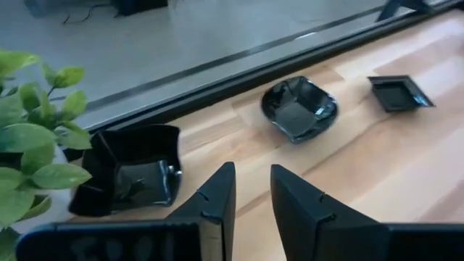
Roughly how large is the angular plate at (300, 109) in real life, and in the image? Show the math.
Physical span: about 8.3 cm
Opposite edges: (275, 84), (324, 131)
Span in the image = sqrt((324 - 275)^2 + (131 - 84)^2) = 68 px
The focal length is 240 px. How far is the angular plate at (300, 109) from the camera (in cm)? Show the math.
Depth = focal length * physical span / span in the image = 240 * 8.3 / 68 = 29.3 cm
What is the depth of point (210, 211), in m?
0.06
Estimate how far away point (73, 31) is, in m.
2.07
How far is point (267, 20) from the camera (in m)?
2.15
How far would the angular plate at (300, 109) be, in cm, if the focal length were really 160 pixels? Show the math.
Depth = focal length * physical span / span in the image = 160 * 8.3 / 68 = 19.5 cm
